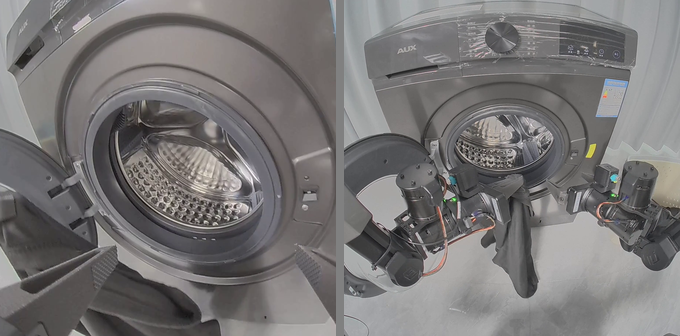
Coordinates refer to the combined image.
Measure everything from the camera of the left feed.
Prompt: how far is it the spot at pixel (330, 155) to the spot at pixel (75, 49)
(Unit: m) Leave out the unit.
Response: 0.332

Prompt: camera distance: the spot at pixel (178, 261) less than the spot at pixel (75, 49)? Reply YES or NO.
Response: NO.

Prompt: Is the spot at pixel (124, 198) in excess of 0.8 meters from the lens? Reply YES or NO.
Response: NO.

